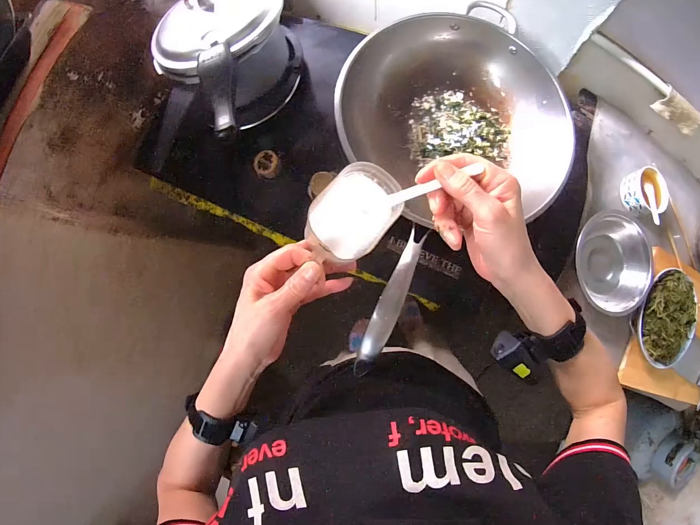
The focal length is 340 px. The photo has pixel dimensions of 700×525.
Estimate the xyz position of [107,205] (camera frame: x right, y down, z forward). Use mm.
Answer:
(-514, -121, 579)

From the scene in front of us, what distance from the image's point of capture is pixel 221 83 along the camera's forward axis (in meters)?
0.367

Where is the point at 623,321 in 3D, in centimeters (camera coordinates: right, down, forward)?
(51.4, 11.1, 48.0)

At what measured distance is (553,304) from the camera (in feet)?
0.848

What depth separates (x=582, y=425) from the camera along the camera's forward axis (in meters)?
0.256

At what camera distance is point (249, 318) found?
281mm

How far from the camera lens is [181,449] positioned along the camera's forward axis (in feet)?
0.937

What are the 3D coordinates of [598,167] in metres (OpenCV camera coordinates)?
(0.465, -0.179, 0.494)

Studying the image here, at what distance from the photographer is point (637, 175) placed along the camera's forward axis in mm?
431

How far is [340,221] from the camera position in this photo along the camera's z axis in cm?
32.0

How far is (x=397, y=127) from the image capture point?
0.497 meters

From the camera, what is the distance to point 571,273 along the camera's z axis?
1.660 ft
